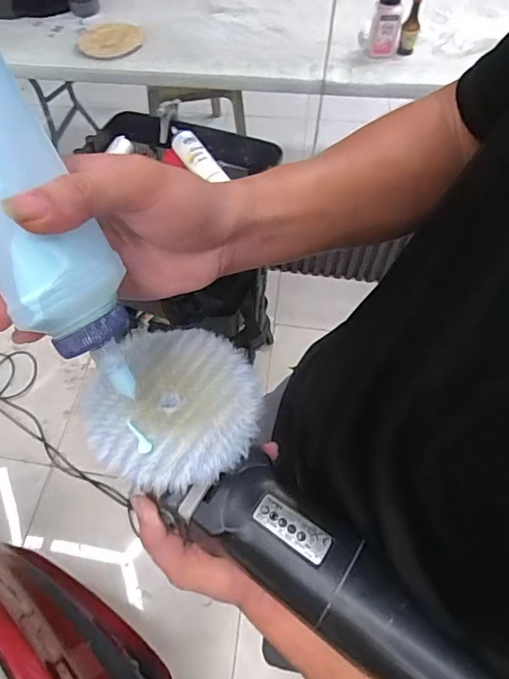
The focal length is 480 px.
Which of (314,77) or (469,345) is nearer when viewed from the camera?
(469,345)

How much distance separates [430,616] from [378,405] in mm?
113

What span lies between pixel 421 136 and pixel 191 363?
23.6cm

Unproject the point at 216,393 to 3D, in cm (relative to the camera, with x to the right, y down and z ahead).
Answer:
(-2.5, 2.9, 29.1)

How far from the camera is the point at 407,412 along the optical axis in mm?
265

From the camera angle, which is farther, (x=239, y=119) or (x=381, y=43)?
(x=239, y=119)

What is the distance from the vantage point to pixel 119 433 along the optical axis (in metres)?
0.27

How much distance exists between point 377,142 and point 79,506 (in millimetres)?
1368

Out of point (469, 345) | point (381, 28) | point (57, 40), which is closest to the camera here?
point (469, 345)

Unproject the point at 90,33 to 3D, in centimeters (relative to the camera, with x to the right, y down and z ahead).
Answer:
(-50.9, -95.3, 134.1)

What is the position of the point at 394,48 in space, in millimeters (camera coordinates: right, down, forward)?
(370, -802, 1270)

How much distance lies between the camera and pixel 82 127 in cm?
202.2

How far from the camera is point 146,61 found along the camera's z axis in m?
1.28

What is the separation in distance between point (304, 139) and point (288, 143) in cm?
8.5

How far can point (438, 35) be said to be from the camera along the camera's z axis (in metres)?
1.30

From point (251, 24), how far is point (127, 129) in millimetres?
662

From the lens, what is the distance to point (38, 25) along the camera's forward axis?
56.35 inches

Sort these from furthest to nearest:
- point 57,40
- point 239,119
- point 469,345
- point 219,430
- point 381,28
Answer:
1. point 239,119
2. point 57,40
3. point 381,28
4. point 219,430
5. point 469,345

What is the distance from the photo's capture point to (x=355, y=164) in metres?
0.33

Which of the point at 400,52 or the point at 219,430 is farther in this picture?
the point at 400,52

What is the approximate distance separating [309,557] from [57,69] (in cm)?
147.6

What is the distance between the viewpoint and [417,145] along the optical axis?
0.35 metres

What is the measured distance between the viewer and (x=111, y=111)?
2.48 m
